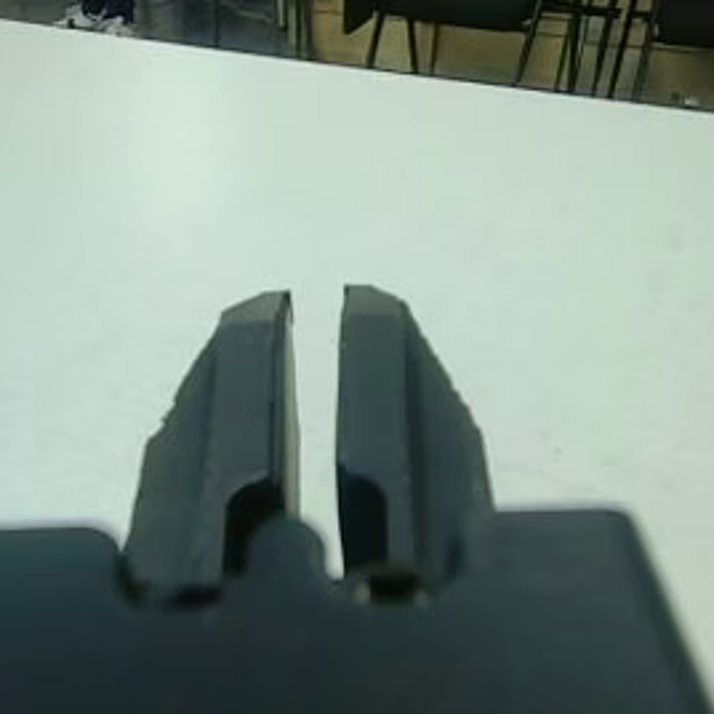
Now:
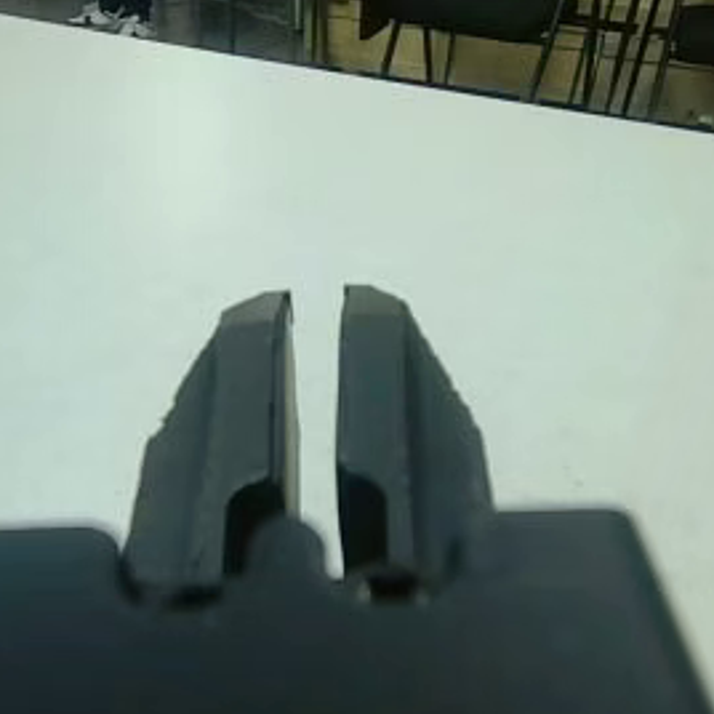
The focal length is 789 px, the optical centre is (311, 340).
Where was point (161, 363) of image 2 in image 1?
[153, 357]
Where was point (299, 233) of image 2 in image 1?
[287, 224]
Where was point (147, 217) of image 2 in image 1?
[135, 213]
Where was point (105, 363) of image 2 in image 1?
[97, 358]
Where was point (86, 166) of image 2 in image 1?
[73, 165]
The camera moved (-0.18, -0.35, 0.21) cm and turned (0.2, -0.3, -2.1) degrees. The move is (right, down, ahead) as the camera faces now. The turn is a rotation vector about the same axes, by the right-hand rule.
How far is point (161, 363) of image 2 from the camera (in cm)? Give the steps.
Same point in image 1: (153, 357)
Lens distortion: small
Corrected for the turn = (153, 357) rotated by (-0.2, 0.3, 2.1) degrees = (157, 354)
Disparity in y = 354 - 363 = -9 px, too small to triangulate
Depth by eye: about 30.9 cm
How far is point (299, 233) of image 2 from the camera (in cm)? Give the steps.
Same point in image 1: (287, 224)
Lens distortion: small
Corrected for the turn = (287, 224) rotated by (-0.2, 0.3, 2.1) degrees = (295, 226)
Disparity in y = 226 - 233 = -7 px, too small to triangulate
Depth by eye: about 39.8 cm
